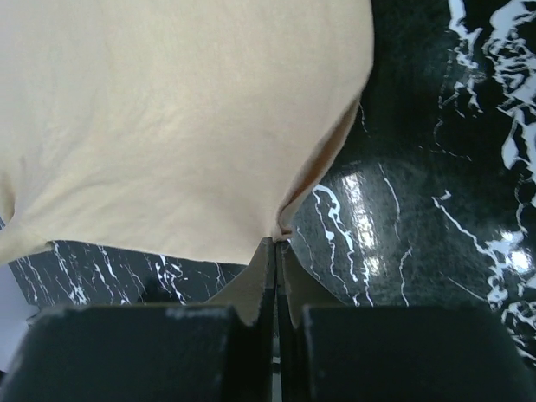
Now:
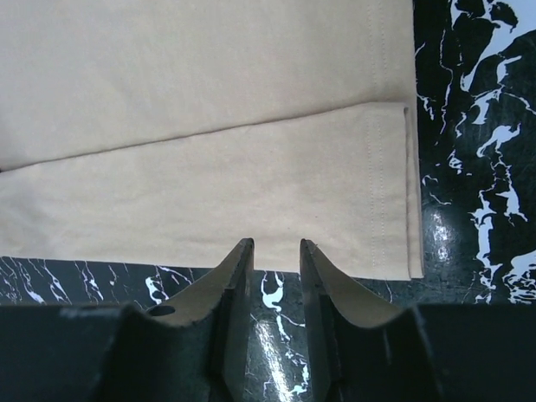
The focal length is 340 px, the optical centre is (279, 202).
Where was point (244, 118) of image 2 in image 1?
out of view
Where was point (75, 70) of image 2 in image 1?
out of view
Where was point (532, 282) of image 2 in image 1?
[521, 42]
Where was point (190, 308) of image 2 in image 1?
on the gripper
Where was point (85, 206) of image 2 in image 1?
[88, 87]
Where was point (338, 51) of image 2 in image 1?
out of view
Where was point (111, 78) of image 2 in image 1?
out of view
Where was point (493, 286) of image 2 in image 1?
[473, 64]
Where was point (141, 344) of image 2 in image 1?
on the gripper
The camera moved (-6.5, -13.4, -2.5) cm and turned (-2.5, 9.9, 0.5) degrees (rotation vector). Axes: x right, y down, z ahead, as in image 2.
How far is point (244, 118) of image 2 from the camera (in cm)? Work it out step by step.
Same point in image 1: out of view, so can't triangulate
Estimated depth: about 23.0 cm
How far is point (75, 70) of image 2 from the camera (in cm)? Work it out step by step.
Same point in image 1: out of view, so can't triangulate
Estimated depth: about 26.9 cm
